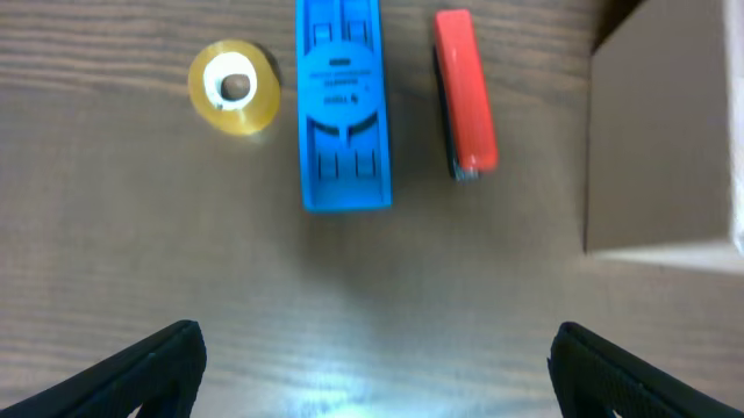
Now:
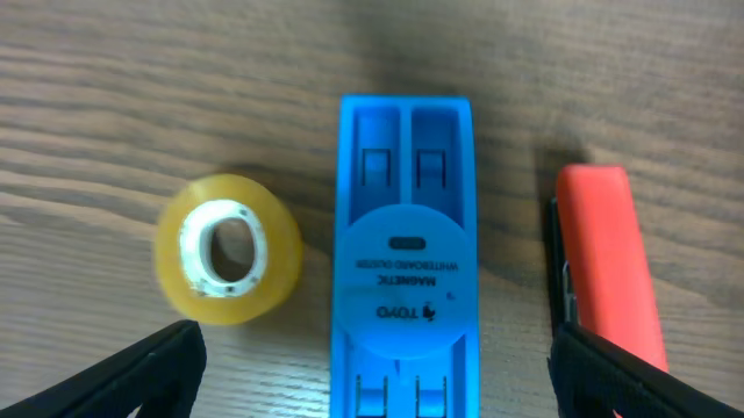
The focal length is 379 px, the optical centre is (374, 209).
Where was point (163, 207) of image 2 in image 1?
[190, 73]
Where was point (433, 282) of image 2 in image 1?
[356, 82]
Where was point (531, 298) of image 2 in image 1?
[428, 107]
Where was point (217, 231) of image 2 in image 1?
[226, 84]
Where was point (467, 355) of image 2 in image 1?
[380, 122]
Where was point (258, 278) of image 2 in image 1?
[253, 96]
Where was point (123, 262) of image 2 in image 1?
[167, 109]
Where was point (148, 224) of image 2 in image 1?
[181, 85]
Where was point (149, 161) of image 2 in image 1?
[178, 47]
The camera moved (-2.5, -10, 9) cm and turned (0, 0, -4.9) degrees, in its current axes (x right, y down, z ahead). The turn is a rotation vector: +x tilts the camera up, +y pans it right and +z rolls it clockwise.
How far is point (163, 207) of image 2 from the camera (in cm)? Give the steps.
In image 1: (190, 73)
Lens distortion: small
With the camera's turn undone = (190, 73) rotated by (0, 0, 4.9) degrees = (202, 58)
Shift in y = 58 - 207 = -149 px
Pixels from centre = 58 - 209 = -151 px
Depth = (focal length × move down - pixels from centre × move ahead) / shift = (379 × (-10) - (-151) × 9) / (-149) = (-3790 - (-1359)) / (-149) = -2431 / (-149) = 16.3 cm
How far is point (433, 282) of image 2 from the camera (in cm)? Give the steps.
In image 1: (356, 82)
Lens distortion: small
With the camera's turn undone = (356, 82) rotated by (0, 0, 4.9) degrees = (367, 81)
Shift in y = 81 - 282 = -201 px
Pixels from centre = 81 - 209 = -128 px
Depth = (focal length × move down - pixels from centre × move ahead) / shift = (379 × (-10) - (-128) × 9) / (-201) = (-3790 - (-1152)) / (-201) = -2638 / (-201) = 13.1 cm
